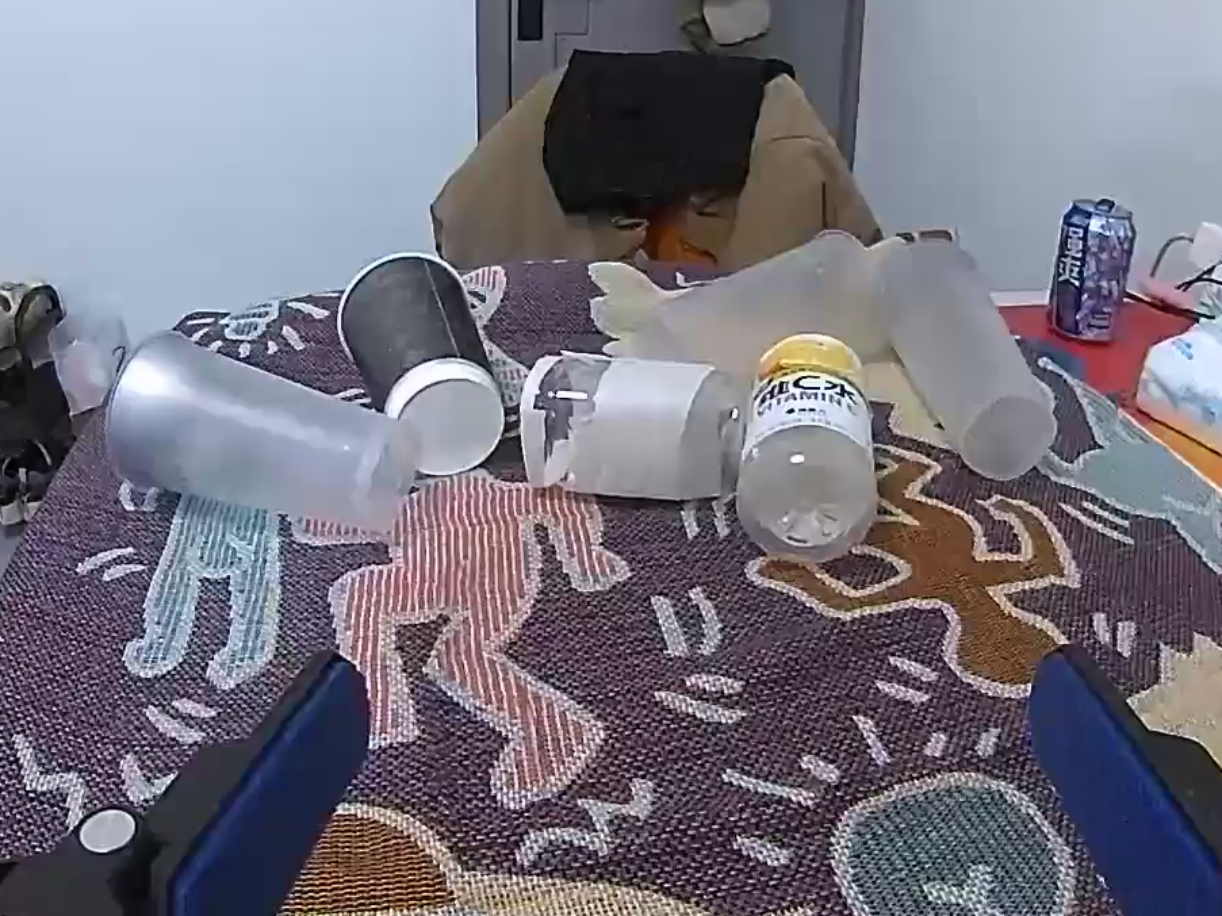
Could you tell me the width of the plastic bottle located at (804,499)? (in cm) 5.7 cm
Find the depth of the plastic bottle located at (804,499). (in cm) 35.5 cm
